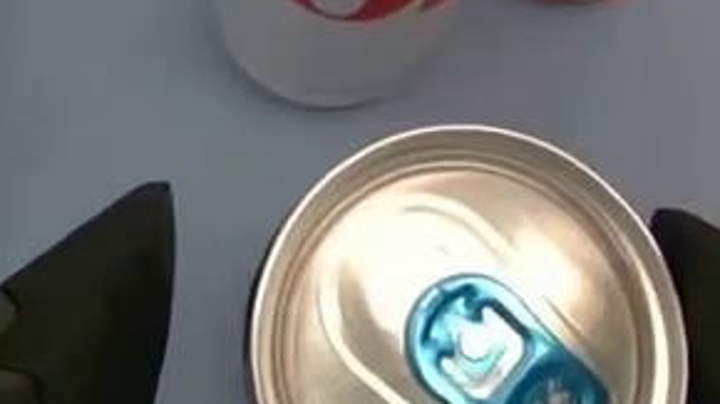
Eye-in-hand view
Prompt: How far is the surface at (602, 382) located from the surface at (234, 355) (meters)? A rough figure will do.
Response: Best guess: 0.14 meters.

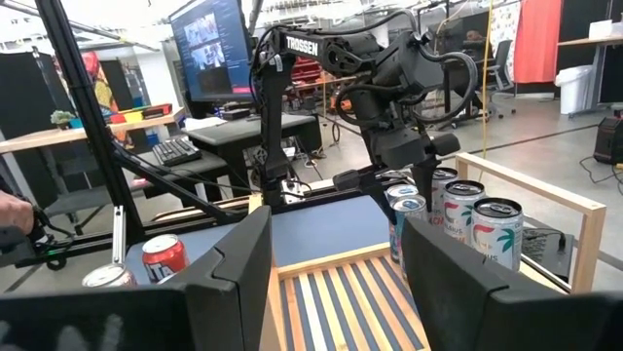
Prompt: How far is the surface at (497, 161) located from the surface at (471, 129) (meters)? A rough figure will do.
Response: Best guess: 1.24 meters.

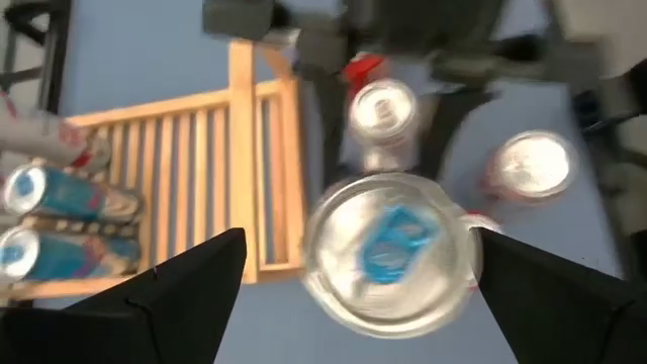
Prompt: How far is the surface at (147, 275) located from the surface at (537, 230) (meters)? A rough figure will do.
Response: Best guess: 0.41 meters.

